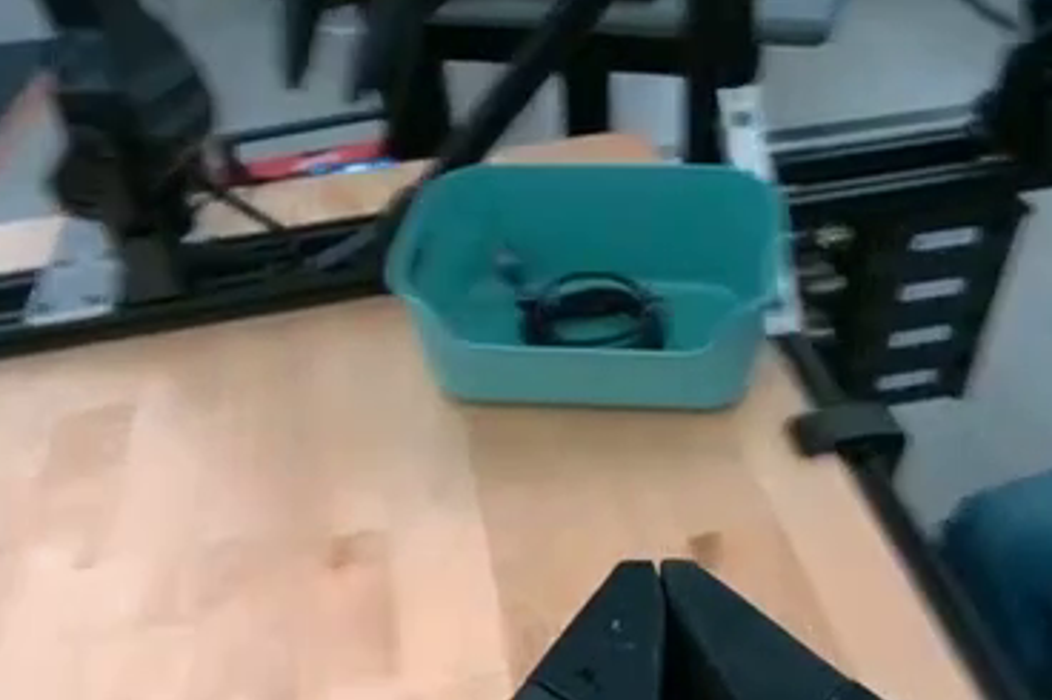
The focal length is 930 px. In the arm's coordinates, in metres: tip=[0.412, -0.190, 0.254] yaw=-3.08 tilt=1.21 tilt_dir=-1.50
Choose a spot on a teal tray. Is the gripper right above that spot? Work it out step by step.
Teal tray: at (718, 358)
Going straight down, the gripper lands: below the picture
Gap right in the picture ≈ 0.059 m
Gap up in the picture ≈ 0.317 m
Picture right, in the arm's axes = (cos(yaw), sin(yaw)) = (cos(-3.08), sin(-3.08)) = (-0.998, -0.062)
Picture up, in the arm's axes = (-sin(yaw), cos(yaw)) = (0.062, -0.998)
Move = gap right × picture right + gap up × picture up = 0.059 × (-0.998, -0.062) + 0.317 × (0.062, -0.998) = (-0.039, -0.320) m
New position = tip + move = (0.412, -0.190) + (-0.039, -0.320) = (0.373, -0.510) m
Distance to move = √((-0.039)² + (-0.320)²) = 0.322 m
Lined up (within 0.02 m)? 0.322 ≥ 0.02, so no
